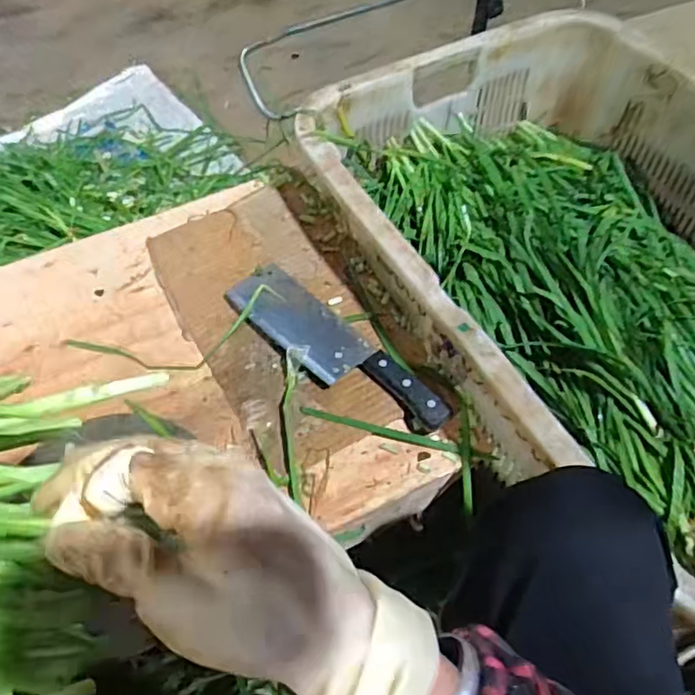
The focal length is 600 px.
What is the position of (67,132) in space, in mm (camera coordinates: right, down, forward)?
(-532, -409, 1132)

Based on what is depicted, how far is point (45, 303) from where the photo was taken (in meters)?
0.659

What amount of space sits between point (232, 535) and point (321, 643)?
0.161 feet

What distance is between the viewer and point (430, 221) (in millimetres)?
688

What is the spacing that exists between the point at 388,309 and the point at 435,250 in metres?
0.096

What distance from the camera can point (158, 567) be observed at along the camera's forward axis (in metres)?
0.215

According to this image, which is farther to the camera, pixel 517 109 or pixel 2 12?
pixel 2 12

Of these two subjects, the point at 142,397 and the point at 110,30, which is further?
the point at 110,30

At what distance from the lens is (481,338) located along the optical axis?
19.89 inches

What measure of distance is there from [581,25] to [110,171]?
0.785m

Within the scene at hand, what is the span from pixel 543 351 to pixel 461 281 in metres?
0.115

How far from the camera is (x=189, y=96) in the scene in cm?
121.9

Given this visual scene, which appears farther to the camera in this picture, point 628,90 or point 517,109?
point 517,109

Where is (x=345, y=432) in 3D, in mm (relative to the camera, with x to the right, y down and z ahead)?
(-2, 80, 565)

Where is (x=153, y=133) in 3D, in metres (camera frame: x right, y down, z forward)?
(-0.377, -0.417, 1.160)

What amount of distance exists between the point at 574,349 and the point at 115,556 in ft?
1.670

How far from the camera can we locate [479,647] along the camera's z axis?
0.249 metres

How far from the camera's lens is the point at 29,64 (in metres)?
1.309

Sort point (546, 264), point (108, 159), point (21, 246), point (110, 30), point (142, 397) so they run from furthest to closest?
point (110, 30), point (108, 159), point (21, 246), point (546, 264), point (142, 397)

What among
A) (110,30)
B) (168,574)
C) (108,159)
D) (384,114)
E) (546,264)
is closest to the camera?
(168,574)

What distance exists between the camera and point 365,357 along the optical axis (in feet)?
1.921

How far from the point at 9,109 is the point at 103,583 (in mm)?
1304

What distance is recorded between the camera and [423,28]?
4.325 ft
